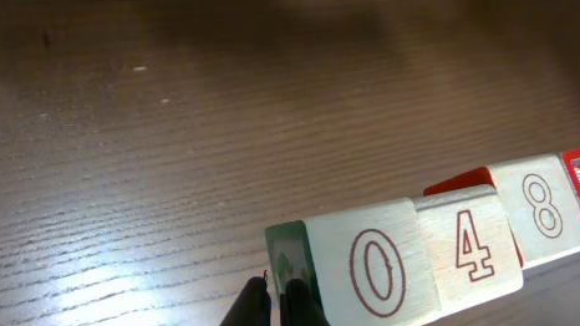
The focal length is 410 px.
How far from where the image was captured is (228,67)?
197mm

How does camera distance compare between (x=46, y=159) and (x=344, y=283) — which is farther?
(x=46, y=159)

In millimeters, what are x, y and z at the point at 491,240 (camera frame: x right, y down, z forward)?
(52, 20, 106)

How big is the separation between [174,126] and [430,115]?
6.30 inches

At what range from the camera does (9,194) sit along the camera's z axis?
0.540 ft

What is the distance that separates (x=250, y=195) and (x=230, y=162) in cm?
2.2

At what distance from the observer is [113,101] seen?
17.7 centimetres

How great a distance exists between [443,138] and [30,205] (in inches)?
9.32

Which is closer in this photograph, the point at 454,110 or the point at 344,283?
the point at 344,283

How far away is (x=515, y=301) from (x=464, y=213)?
0.916 feet

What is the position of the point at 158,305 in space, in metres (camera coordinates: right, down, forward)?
(-0.066, 0.071, 0.200)

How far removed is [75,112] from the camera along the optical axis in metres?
0.17

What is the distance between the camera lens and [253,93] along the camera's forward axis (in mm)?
205

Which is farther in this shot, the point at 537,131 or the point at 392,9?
the point at 537,131

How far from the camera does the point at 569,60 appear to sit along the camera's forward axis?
1.027 feet

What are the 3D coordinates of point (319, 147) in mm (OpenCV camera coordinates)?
(16, -9, 227)

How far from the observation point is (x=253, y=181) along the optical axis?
0.21 metres

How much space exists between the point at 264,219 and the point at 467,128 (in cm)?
15.5

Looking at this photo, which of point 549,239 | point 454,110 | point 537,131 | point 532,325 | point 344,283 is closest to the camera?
point 344,283

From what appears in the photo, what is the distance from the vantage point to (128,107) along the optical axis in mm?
180

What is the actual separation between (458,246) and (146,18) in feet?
0.51

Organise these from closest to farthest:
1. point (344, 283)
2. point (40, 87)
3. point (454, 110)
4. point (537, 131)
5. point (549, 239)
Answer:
1. point (344, 283)
2. point (549, 239)
3. point (40, 87)
4. point (454, 110)
5. point (537, 131)

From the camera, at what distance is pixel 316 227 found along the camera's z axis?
0.297 feet
